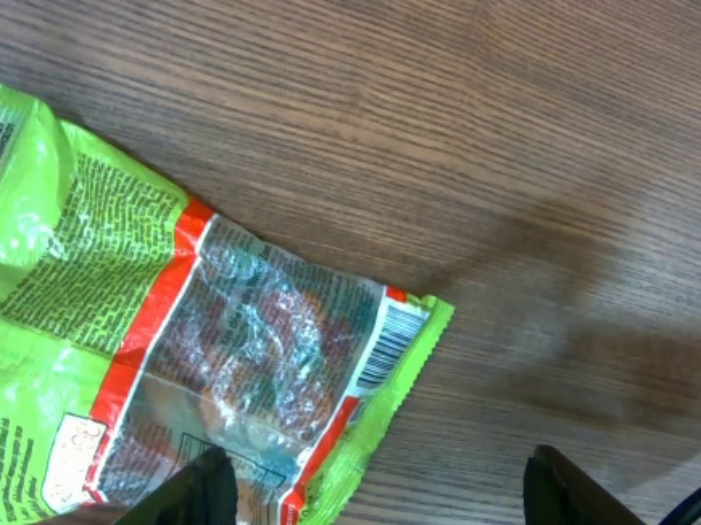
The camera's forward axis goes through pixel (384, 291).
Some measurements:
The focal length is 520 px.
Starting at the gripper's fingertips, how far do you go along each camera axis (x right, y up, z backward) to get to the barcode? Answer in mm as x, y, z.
[8, 22, -97]

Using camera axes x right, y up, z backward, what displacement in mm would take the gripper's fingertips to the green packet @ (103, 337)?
[-87, 19, -68]

